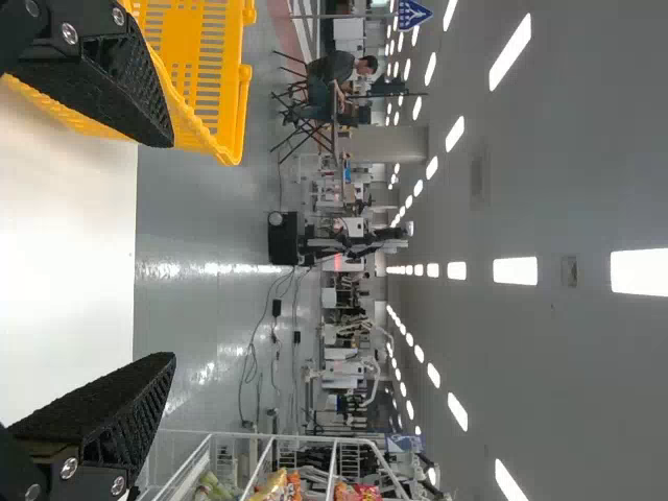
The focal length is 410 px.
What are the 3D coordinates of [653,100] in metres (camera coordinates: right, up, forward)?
(1.856, 0.871, 2.400)

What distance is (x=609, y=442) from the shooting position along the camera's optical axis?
280.7 cm

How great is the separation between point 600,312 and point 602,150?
3.777 ft

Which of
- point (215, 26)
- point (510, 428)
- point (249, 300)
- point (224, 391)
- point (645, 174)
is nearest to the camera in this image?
point (215, 26)

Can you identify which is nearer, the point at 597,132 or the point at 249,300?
the point at 597,132

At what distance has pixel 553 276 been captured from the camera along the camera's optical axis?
3.577 m

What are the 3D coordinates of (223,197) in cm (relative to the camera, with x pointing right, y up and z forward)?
(-86.3, 38.0, 309.8)

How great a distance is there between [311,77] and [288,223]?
5.688ft

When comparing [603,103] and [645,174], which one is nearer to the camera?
[645,174]

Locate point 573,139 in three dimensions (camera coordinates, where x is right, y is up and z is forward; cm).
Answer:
(187.5, 87.1, 325.8)

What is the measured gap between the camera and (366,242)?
4.542 meters

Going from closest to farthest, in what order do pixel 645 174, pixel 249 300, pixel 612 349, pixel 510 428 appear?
pixel 645 174 → pixel 612 349 → pixel 249 300 → pixel 510 428

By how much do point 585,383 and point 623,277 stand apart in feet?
3.238

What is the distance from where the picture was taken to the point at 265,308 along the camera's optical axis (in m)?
4.426

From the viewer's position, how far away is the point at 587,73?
307.4 cm

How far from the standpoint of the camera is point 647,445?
243.8 centimetres

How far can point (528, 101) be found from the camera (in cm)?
408.4

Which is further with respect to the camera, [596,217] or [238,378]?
[238,378]

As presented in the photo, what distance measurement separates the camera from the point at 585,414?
10.122ft

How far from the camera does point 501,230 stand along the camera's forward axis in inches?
190.17

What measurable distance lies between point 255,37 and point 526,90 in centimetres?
275.1

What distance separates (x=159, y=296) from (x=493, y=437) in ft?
15.109

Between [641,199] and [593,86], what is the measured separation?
103.2 centimetres
